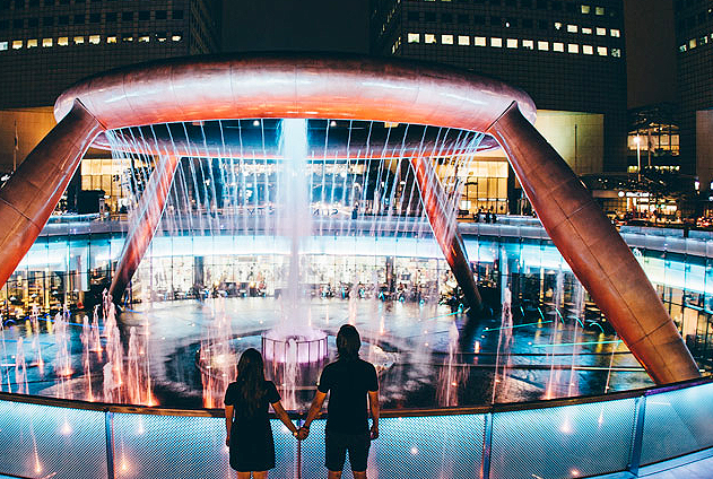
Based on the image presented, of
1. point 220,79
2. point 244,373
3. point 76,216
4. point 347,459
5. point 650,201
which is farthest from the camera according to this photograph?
point 650,201

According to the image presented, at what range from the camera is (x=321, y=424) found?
613 cm

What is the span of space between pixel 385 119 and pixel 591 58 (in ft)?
251

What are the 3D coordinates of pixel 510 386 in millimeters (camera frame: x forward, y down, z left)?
(13236, 3171, -3281)

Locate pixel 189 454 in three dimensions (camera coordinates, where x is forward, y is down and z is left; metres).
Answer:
(5.41, 2.02, 1.61)

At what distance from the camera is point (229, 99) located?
10.2m

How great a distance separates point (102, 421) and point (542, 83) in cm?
7996

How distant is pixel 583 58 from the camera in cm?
7779

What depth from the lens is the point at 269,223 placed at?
4952 cm

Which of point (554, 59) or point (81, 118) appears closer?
point (81, 118)

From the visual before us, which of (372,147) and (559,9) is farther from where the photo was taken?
(559,9)

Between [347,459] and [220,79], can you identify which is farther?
[220,79]

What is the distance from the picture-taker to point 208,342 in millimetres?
15025

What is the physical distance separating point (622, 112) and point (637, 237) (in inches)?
2353

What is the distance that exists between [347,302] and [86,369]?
1026cm

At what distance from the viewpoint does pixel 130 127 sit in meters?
12.2

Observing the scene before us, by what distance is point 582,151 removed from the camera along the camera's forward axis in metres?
79.6

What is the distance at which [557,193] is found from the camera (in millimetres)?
11346

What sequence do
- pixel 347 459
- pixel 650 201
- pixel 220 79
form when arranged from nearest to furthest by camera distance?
1. pixel 347 459
2. pixel 220 79
3. pixel 650 201

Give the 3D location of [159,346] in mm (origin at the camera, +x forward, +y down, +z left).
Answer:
(14819, 2803, 5283)

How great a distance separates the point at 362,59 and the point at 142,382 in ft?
27.2

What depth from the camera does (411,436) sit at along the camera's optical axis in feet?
18.3

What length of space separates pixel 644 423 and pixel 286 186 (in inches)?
412
